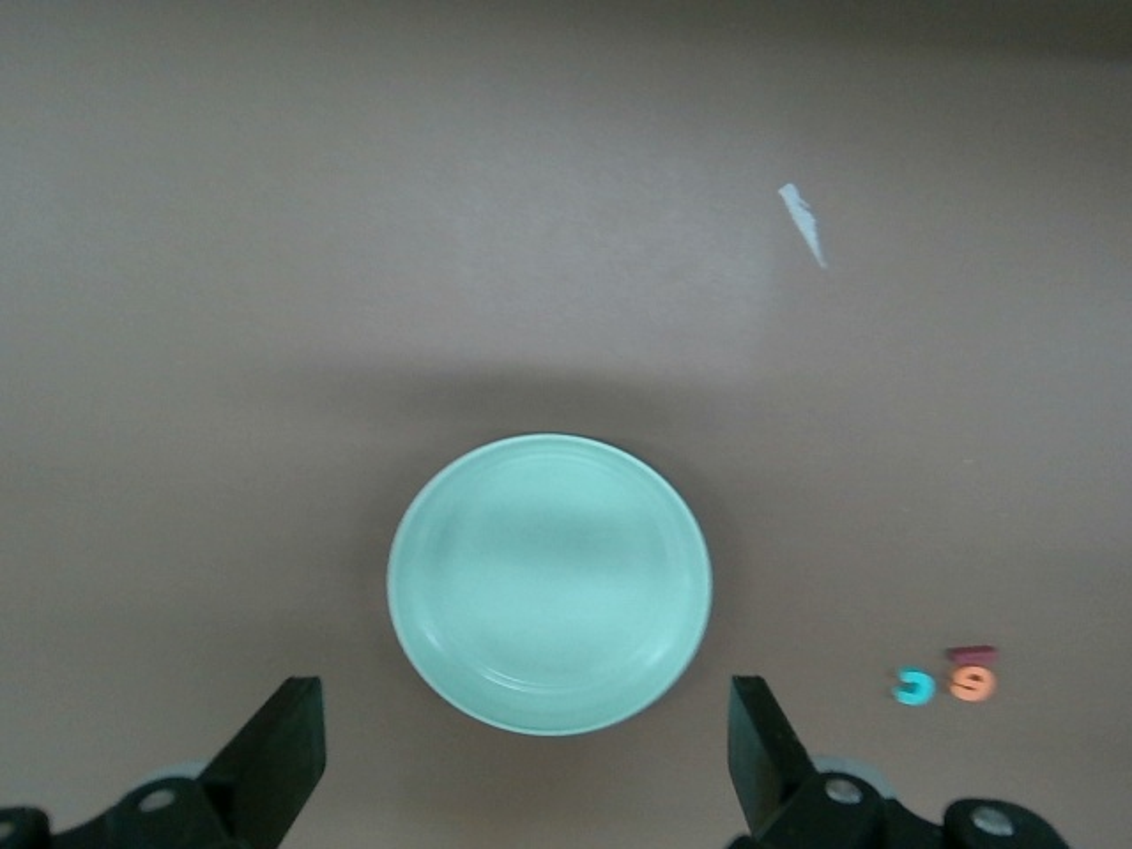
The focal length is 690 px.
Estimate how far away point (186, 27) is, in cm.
38.8
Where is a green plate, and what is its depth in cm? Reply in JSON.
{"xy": [552, 570], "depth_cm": 44.3}
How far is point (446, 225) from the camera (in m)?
0.409
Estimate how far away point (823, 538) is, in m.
0.445
